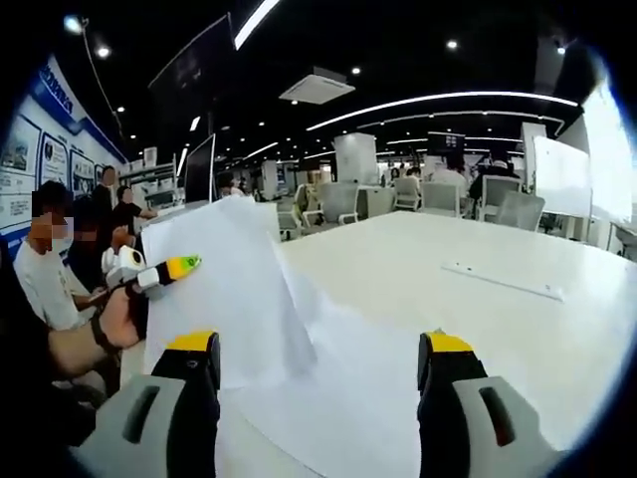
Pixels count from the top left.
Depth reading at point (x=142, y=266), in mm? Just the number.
252
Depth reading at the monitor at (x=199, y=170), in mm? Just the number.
661
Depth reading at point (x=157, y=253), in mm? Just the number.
268
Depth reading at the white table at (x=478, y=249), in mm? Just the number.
445
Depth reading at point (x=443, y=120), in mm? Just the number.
4176
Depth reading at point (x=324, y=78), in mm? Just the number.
2374
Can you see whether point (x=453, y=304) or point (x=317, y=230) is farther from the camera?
point (x=317, y=230)
